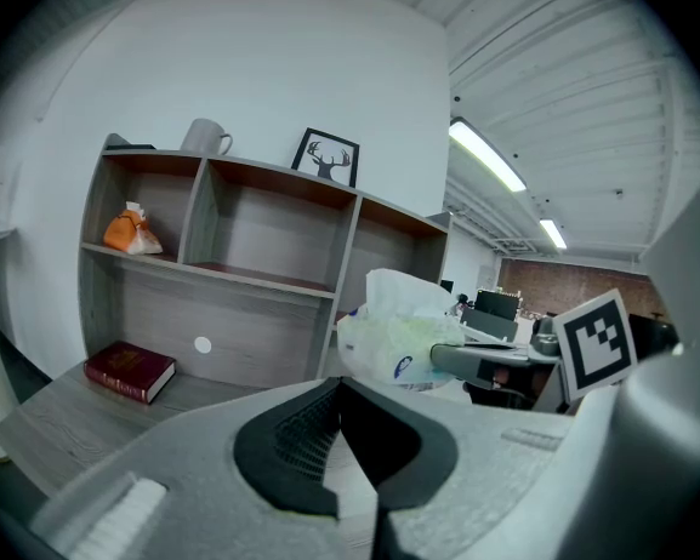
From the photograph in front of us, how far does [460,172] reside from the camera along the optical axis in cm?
218.9

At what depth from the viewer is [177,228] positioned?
0.335 meters

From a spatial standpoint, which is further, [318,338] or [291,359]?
[291,359]

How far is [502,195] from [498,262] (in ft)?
9.014

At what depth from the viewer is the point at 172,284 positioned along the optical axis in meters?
0.350

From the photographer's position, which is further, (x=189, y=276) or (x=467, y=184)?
(x=467, y=184)

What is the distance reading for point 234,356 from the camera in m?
0.421

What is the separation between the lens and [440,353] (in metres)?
0.174

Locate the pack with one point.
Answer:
(405, 330)

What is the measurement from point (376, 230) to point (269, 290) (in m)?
0.327

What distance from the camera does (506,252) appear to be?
3.909 m

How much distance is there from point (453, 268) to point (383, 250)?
13.043 feet

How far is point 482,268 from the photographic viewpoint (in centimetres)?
411.2

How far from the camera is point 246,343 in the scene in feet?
1.404

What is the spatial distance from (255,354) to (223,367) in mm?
105

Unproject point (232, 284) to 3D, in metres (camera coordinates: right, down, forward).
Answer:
(-0.287, 0.009, 0.400)

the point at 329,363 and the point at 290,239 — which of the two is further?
the point at 329,363

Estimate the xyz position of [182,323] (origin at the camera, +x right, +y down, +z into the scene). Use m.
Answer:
(-0.437, 0.109, 0.367)
